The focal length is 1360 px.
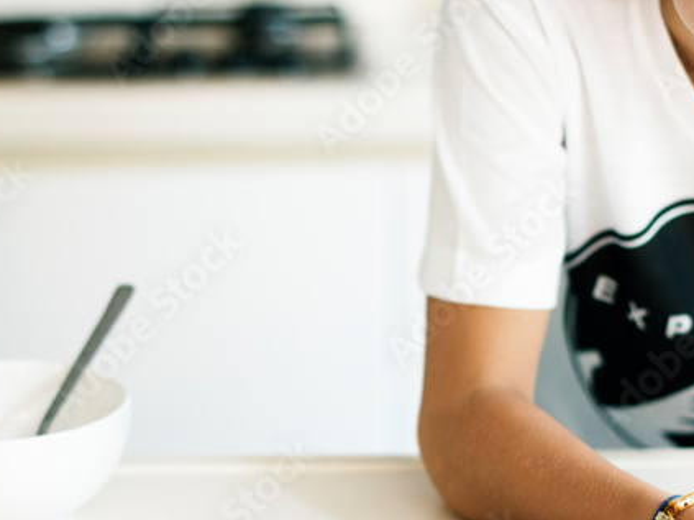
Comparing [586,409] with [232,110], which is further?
[232,110]

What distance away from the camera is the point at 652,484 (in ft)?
3.24

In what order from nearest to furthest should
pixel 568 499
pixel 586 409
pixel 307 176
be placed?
pixel 568 499, pixel 586 409, pixel 307 176

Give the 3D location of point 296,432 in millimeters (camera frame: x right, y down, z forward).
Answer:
(-76, 256, 2009)

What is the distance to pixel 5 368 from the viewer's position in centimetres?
107

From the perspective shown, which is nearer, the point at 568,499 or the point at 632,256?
the point at 568,499

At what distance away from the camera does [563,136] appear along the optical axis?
1171 millimetres

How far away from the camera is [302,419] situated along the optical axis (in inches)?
79.0

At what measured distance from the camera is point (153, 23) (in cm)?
232

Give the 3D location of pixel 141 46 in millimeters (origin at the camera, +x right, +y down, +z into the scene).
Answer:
(-335, -348, 2230)

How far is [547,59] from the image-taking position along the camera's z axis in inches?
44.1

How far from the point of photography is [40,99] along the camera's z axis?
1975 millimetres

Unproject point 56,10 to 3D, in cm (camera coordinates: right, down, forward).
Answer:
(-53, -46, 251)

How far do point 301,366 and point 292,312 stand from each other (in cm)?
8

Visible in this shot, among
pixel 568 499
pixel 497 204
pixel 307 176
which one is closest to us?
pixel 568 499

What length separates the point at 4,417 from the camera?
1.06 meters

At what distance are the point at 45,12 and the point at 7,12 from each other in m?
0.07

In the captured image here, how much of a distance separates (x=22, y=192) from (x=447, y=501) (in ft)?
3.72

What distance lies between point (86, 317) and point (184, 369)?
16 cm

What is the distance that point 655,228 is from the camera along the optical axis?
47.0 inches

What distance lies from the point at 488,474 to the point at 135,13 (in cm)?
168

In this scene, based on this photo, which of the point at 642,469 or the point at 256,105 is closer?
the point at 642,469

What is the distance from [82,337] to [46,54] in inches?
19.5
